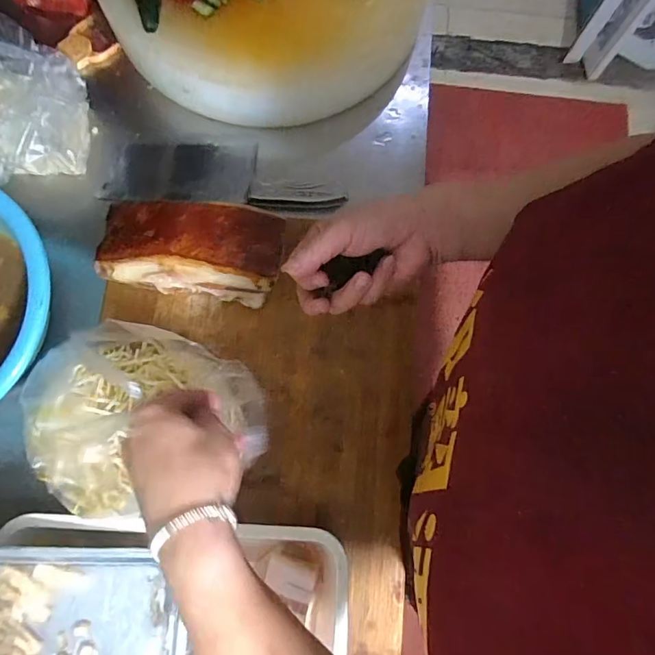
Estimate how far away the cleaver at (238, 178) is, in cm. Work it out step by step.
Opposite edges: (101, 184), (348, 200)
Real size ≈ 29.9 cm
Size in pixels = √((348 - 101)² + (200 - 184)²) = 248 px
Focal length ≈ 460 px
Distance = focal length × real size / size in pixels = 460 × 29.9 / 248 = 55.5 cm
